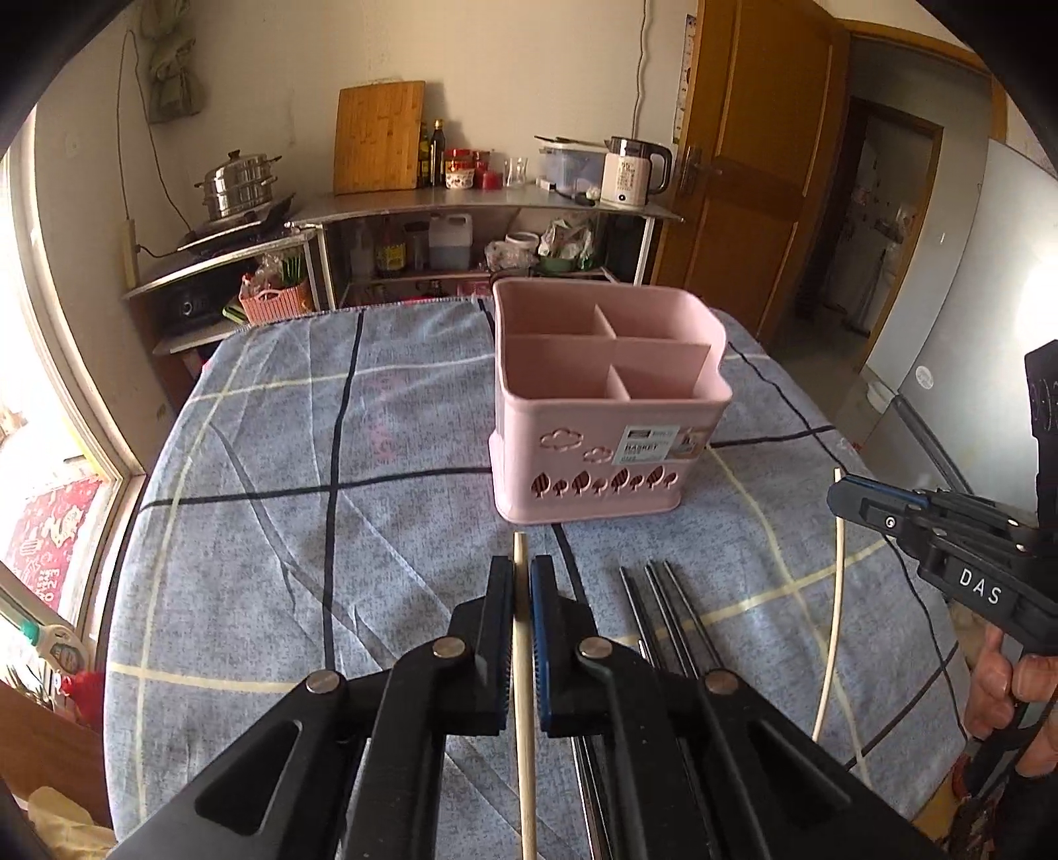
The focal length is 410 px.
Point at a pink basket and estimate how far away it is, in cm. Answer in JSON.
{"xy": [612, 404], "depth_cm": 22.0}
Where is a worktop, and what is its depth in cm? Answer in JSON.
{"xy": [265, 530], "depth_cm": 26.1}
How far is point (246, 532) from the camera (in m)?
0.258
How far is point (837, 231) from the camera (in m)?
2.032
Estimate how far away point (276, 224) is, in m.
0.915
